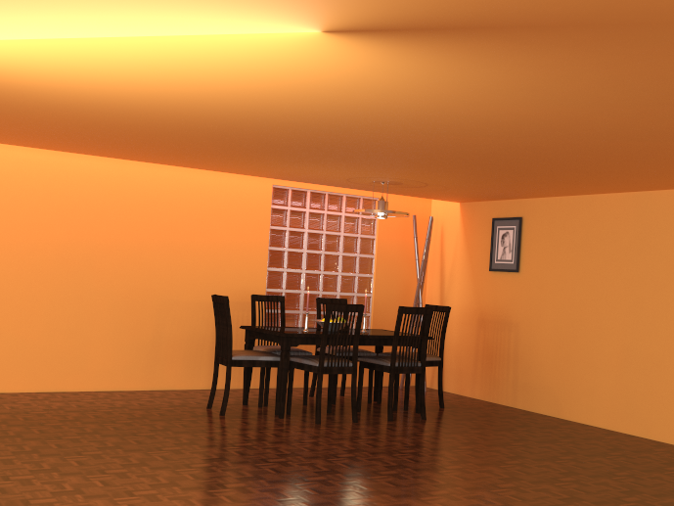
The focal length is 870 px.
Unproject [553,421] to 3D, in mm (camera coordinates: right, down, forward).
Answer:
(1616, 1258, 6395)

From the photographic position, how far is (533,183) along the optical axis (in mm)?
6029

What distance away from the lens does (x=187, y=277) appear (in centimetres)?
696

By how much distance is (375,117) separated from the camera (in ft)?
13.1

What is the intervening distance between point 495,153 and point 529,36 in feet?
7.43

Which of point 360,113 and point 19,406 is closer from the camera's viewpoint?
point 360,113

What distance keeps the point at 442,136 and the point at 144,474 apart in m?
2.18

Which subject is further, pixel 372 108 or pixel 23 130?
pixel 23 130

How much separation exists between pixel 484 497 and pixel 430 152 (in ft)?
6.42

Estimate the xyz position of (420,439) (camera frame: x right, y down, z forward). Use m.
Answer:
(0.52, 1.16, 5.33)

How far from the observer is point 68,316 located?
650 centimetres

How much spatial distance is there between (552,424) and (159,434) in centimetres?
287

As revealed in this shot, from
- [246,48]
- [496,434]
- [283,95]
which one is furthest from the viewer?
[496,434]

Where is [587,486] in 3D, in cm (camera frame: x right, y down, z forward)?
(126, 118, 429)

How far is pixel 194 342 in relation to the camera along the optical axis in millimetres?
6992

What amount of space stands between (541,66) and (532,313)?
4.29 m

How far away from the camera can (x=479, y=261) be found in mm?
7522

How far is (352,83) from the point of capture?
3.33m

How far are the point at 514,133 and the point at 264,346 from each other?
9.98 feet

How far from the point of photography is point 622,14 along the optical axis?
2.28 metres

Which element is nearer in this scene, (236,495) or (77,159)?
(236,495)

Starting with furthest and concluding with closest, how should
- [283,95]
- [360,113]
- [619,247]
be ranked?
1. [619,247]
2. [360,113]
3. [283,95]

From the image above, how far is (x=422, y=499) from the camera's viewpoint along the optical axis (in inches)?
152
